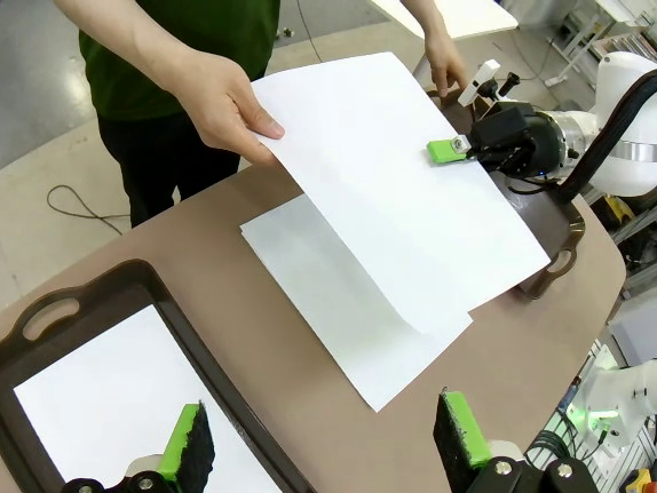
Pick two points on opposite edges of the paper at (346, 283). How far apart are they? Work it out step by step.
Physical span ≈ 30.2 cm
Opposite edges: (275, 209), (425, 366)
Apparent span = sqrt((425 - 275)^2 + (366 - 209)^2) = 217 px
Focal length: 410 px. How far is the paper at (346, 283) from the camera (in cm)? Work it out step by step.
Distance from the camera = focal length * physical span / apparent span = 410 * 30.2 / 217 = 57.1 cm
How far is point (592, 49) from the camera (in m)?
2.870
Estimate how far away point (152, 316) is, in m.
0.480
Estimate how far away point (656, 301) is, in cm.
148.4
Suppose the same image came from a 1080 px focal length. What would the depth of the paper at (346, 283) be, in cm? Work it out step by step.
Distance from the camera = focal length * physical span / apparent span = 1080 * 30.2 / 217 = 150.3 cm
